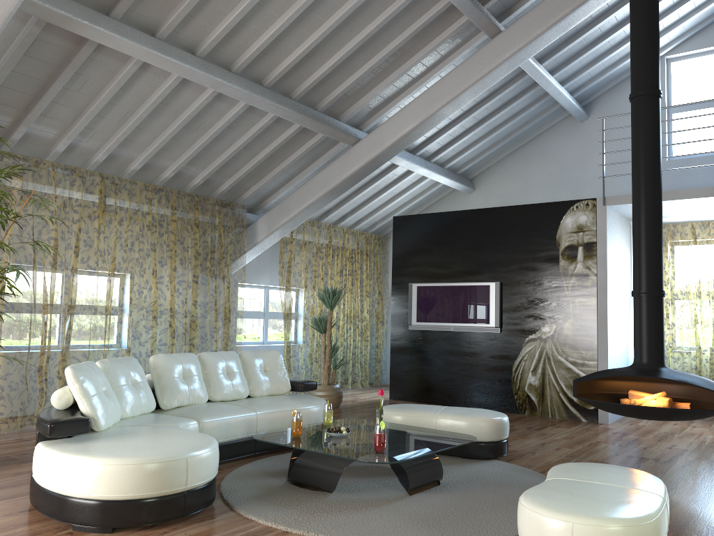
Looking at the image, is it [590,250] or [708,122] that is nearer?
[590,250]

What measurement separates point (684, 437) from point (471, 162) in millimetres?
4932

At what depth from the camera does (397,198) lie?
978cm

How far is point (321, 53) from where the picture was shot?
20.3 feet

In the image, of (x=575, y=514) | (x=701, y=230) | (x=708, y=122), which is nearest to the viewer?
(x=575, y=514)

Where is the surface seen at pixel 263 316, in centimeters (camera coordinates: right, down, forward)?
(-148, 76, 975)

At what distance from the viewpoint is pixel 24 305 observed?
10.2 meters

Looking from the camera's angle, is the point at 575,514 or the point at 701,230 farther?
the point at 701,230

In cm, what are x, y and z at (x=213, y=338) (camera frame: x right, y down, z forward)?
(-293, 142, 1257)

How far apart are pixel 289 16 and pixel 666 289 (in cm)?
1038

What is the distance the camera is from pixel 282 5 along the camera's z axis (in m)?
5.45

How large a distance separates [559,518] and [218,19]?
15.4ft

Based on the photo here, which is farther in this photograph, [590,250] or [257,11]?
[590,250]

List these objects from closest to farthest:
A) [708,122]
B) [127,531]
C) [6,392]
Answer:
[127,531]
[708,122]
[6,392]

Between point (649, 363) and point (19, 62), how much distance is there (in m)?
5.58

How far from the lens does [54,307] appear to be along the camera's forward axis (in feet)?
34.7

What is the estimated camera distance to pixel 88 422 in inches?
138

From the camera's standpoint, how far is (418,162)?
8585 millimetres

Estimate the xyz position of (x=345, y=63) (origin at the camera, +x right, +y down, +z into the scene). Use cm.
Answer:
(-12, -213, 644)

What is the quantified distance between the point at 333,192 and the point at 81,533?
523 cm

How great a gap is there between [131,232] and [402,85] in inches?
265

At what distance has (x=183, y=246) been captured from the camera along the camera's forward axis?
12330mm

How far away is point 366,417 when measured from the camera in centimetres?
703
